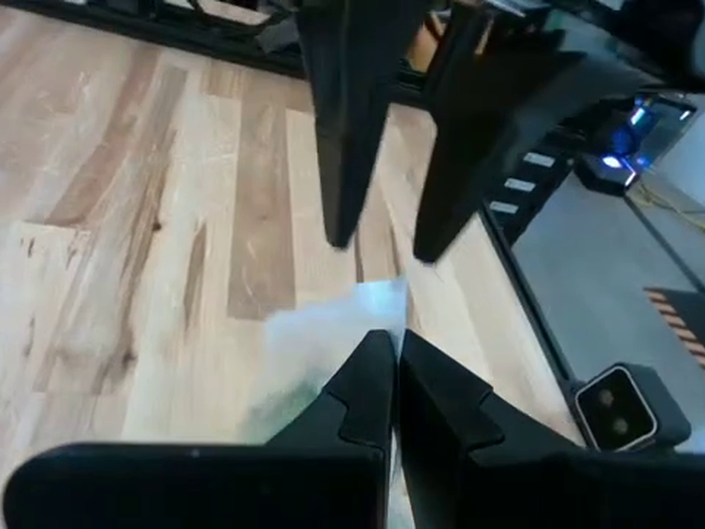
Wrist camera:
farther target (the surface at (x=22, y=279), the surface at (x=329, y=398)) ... the surface at (x=22, y=279)
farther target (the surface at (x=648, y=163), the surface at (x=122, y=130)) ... the surface at (x=648, y=163)
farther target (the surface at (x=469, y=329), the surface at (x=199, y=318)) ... the surface at (x=469, y=329)
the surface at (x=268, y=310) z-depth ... 294 mm
